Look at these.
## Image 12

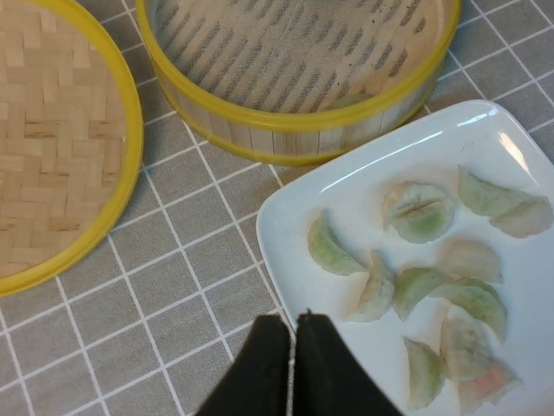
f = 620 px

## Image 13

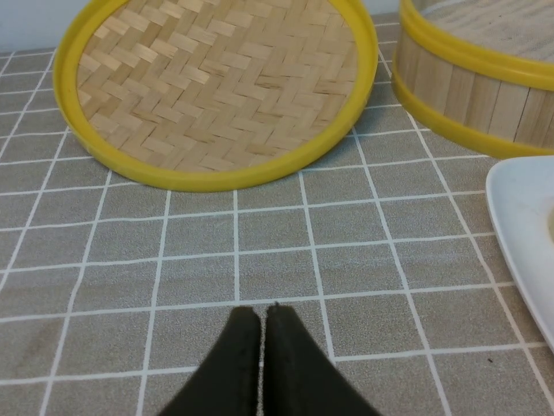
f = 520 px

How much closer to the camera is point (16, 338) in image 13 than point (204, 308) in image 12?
18.8cm
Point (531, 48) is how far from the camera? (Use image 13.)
44.3cm
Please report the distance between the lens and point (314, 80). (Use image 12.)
50.8cm
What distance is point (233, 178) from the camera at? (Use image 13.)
36.2cm
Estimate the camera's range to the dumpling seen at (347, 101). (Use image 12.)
49.6cm
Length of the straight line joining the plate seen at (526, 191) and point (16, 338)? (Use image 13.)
31.0cm
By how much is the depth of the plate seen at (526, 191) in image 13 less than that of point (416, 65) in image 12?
17.3cm
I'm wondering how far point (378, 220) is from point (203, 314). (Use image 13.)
12.8cm
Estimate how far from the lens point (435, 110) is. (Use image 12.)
52.4cm
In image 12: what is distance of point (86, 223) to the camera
48.5cm
